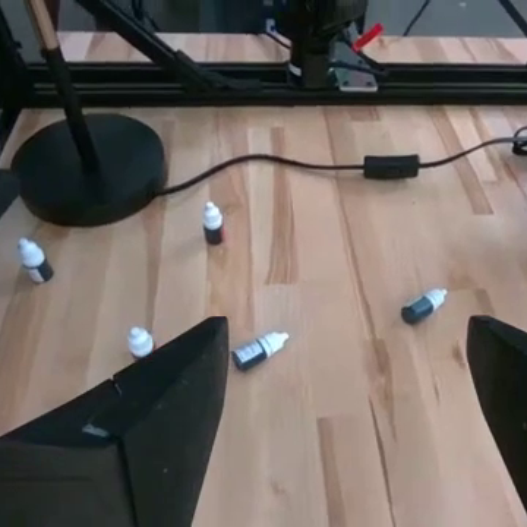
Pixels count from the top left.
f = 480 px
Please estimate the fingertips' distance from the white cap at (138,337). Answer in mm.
About 289mm
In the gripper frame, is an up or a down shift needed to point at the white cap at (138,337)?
Down
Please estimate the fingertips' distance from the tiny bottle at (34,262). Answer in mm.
About 388mm
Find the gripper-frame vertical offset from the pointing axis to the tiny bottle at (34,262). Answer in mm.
89mm down
